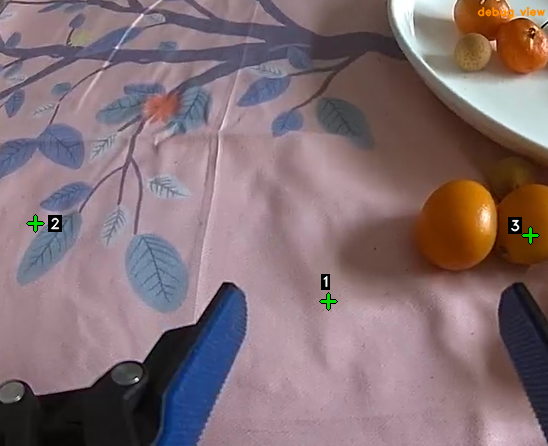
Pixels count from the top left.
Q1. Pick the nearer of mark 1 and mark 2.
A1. Mark 1.

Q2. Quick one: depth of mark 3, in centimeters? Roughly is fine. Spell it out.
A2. Sixteen centimetres.

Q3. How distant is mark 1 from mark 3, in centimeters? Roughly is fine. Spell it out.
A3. Nine centimetres.

